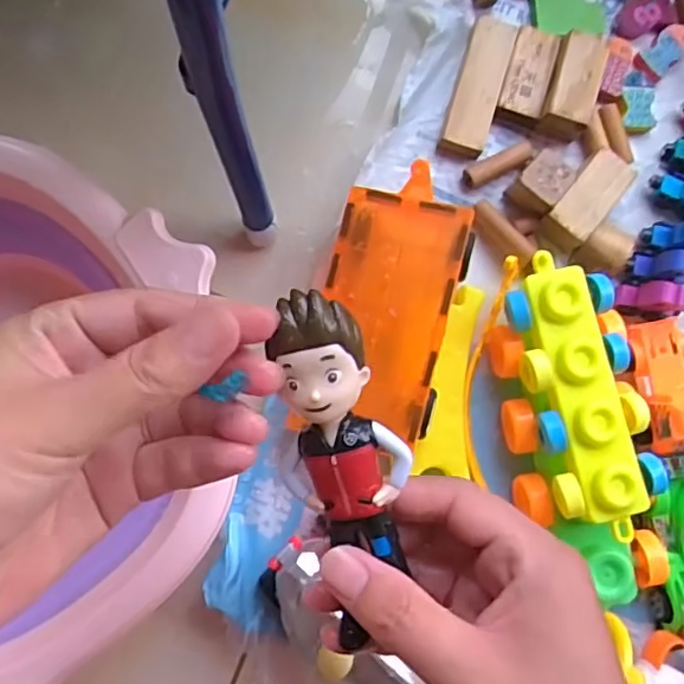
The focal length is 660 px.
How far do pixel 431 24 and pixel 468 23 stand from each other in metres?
0.03

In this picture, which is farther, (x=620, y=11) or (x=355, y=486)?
(x=620, y=11)

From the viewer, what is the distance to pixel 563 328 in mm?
389

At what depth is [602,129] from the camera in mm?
444

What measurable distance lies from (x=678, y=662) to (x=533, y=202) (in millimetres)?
316

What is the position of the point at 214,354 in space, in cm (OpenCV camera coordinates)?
(-3.5, 0.3, 18.1)

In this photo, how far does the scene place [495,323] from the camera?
1.391 ft

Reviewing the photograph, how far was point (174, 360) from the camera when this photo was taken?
0.584 ft

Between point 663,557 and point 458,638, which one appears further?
point 663,557

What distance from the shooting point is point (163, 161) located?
0.43 metres

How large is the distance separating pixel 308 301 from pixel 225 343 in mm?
31

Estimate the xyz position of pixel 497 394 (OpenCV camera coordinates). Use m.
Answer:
(0.102, 0.034, 0.432)

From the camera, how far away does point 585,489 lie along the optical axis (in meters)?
0.38

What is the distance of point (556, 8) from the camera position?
0.45 metres

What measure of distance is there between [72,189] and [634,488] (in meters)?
0.34

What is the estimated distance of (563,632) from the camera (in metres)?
0.19

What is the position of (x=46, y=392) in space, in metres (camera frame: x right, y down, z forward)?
(-0.077, 0.013, 0.171)

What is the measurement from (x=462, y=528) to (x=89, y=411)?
12.2 centimetres

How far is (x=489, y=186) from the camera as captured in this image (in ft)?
1.46

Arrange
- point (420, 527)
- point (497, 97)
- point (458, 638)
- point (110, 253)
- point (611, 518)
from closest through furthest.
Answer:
1. point (458, 638)
2. point (420, 527)
3. point (110, 253)
4. point (611, 518)
5. point (497, 97)

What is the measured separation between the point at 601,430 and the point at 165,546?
0.25 meters

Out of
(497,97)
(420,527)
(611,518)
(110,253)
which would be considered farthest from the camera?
(497,97)

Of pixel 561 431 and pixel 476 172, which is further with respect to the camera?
pixel 476 172
